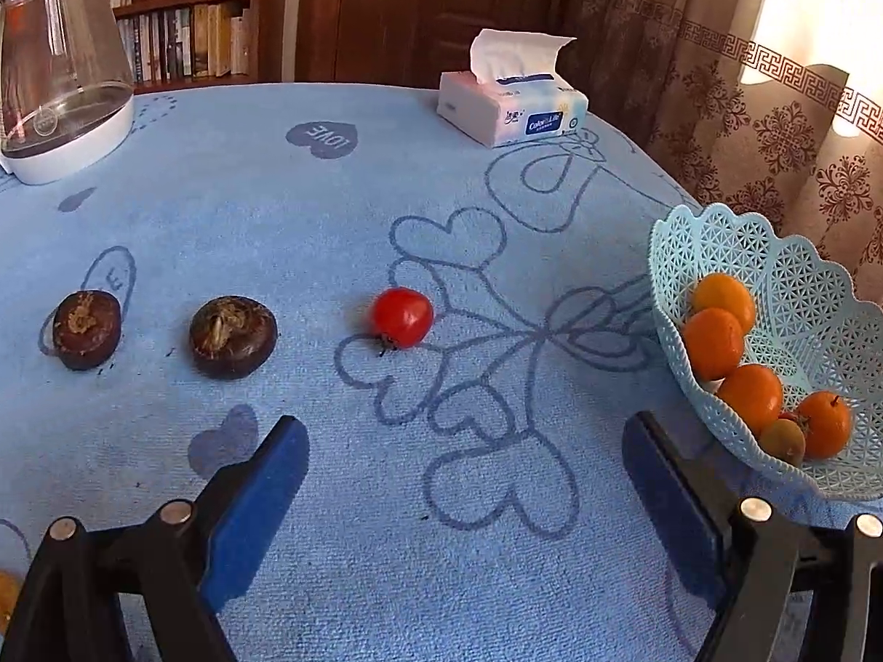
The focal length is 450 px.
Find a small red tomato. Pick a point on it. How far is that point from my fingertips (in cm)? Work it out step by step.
Where the fingertips would meet: pixel (464, 413), depth: about 13.1 cm
Small red tomato: pixel (403, 317), depth: about 19.6 cm
Ahead = object depth - fingertip depth = 19.6 - 13.1 = 6.5 cm
Right of the fingertips: about -2.7 cm
Down from the fingertips: about -2.5 cm
Distance = sqrt(ahead^2 + right^2 + down^2) = sqrt(6.5^2 + (-2.7)^2 + (-2.5)^2) = 7.5 cm
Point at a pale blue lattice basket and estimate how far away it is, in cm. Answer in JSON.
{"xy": [827, 283], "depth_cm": 25.0}
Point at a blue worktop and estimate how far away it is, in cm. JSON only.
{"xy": [340, 580], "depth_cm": 12.6}
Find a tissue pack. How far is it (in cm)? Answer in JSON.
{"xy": [514, 108], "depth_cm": 37.0}
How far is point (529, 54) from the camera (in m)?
0.398
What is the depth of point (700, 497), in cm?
7.0
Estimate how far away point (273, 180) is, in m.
0.288
